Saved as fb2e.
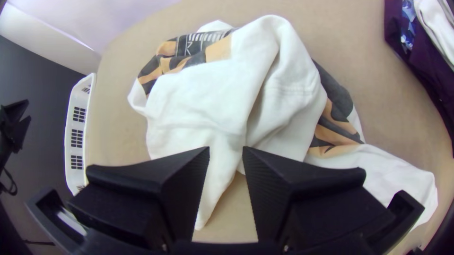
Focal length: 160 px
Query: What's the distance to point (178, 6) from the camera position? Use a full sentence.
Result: From the lens, point (178, 6) is about 14.1 in away.
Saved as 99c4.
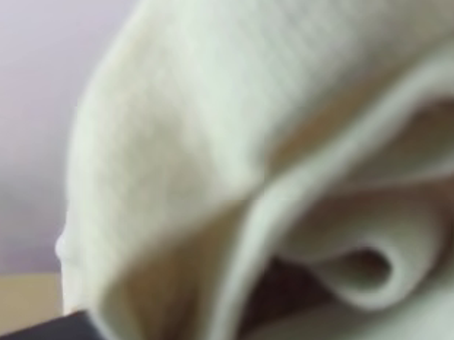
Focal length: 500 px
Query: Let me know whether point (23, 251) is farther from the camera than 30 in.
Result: yep
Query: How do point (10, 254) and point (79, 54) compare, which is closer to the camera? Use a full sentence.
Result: Out of point (10, 254) and point (79, 54), closest to the camera is point (79, 54).
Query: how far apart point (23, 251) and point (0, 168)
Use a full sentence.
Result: The distance of point (23, 251) from point (0, 168) is about 12.8 in.
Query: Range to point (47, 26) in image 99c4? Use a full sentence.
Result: Point (47, 26) in image 99c4 appears at a camera distance of 21.4 in.
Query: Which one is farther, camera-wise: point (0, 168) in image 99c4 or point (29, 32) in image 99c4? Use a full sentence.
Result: Comparing point (29, 32) in image 99c4 and point (0, 168) in image 99c4, the more distant object is point (0, 168) in image 99c4.
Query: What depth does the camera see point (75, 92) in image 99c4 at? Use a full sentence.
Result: Seen from the camera, point (75, 92) in image 99c4 lies at a depth of 24.5 in.
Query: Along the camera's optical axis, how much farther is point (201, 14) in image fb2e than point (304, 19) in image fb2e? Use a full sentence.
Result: Compared with point (304, 19) in image fb2e, point (201, 14) in image fb2e is farther from the lens by 3.4 in.
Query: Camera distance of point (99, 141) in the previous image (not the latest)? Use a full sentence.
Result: The distance between the camera and point (99, 141) in the previous image (not the latest) comes out to 14.4 in.
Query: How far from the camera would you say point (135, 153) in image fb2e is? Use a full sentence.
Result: Point (135, 153) in image fb2e lies at roughly 11.7 in from the camera.
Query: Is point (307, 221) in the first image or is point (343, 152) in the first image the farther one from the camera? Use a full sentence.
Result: Between point (343, 152) in the first image and point (307, 221) in the first image, the one that lies farther from the camera is point (343, 152) in the first image.
